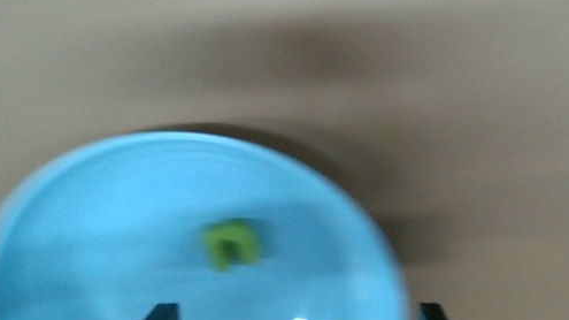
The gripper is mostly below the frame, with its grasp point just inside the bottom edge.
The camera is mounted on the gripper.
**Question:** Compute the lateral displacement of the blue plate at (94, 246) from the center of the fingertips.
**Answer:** 10.4 cm to the left.

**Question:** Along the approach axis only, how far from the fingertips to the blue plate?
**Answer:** 5.4 cm.

